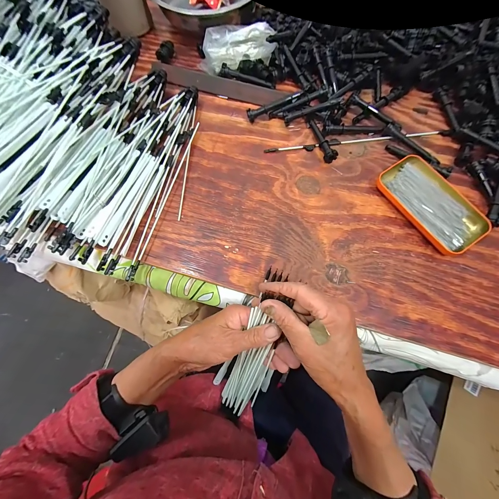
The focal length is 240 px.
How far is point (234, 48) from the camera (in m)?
0.39
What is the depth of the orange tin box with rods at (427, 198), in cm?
33.4
